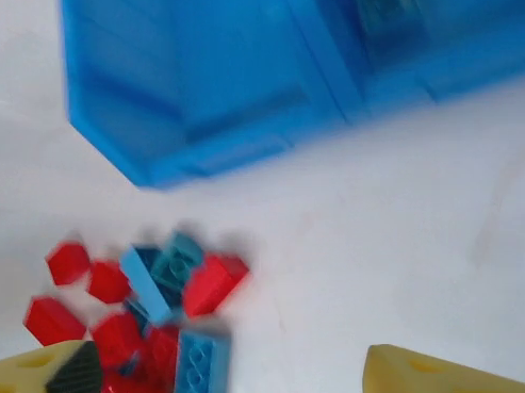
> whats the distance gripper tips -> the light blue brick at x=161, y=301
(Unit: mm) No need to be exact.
225 mm.
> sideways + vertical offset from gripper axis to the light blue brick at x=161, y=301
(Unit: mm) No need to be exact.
Left: 50 mm and down: 127 mm.
